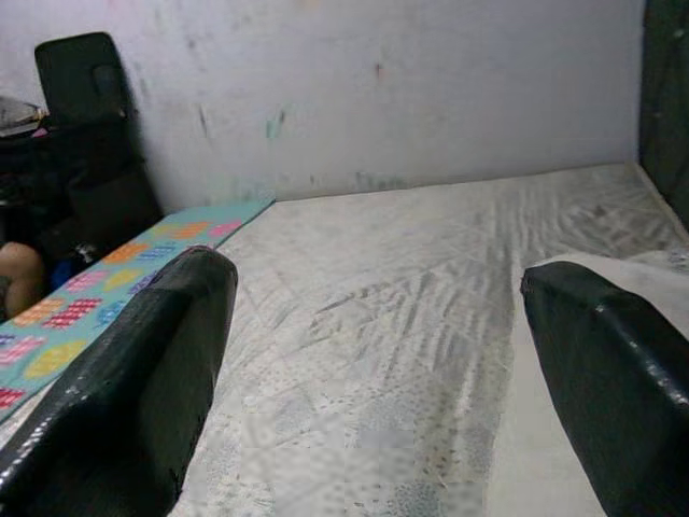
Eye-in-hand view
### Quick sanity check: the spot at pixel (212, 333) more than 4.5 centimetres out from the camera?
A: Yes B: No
A

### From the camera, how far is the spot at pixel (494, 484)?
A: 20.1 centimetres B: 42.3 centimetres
B

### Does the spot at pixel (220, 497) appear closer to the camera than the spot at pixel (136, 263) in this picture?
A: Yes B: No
A

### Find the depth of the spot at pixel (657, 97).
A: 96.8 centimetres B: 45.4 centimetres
A

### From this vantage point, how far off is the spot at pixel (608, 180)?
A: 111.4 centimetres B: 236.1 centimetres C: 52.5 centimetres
A

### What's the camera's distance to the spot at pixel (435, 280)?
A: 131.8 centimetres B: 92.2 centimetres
B

